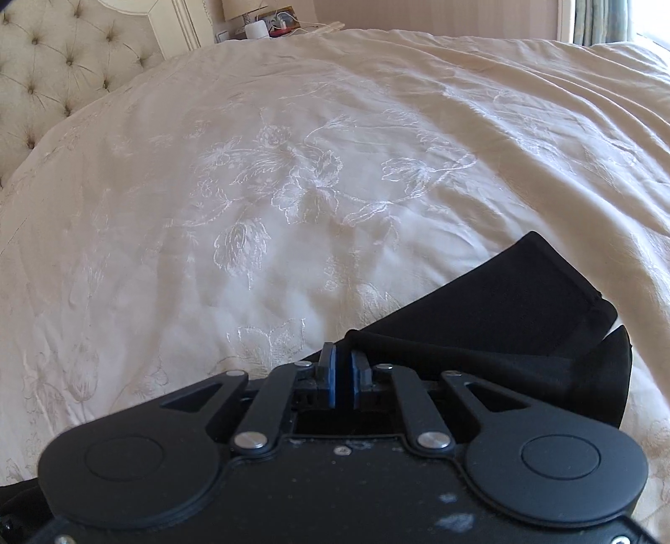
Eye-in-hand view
Prompt: From this vantage point, how far off is the pants located at x=502, y=301? Tell me briefly.
Response: That's 176 mm.

Prompt: How big is the depth gap between the surface at x=409, y=111 and the surface at x=563, y=218? Tell me briefly.
Response: The surface at x=409, y=111 sits 137 mm further back.

Prompt: closer to camera: the surface at x=266, y=106 or the surface at x=451, y=21? Tell me briefly.
Response: That's the surface at x=266, y=106.

Prompt: The surface at x=337, y=196 is it farther from camera than the surface at x=178, y=384? (yes/no)
Response: Yes.

Prompt: What distance is the surface at x=210, y=218 from the camera at? Tell me briefly.
Response: The surface at x=210, y=218 sits about 271 mm away.

Prompt: Please determine how far apart the pants located at x=502, y=301 and the surface at x=563, y=218 are. Tell me briefly.
Response: They're about 107 mm apart.

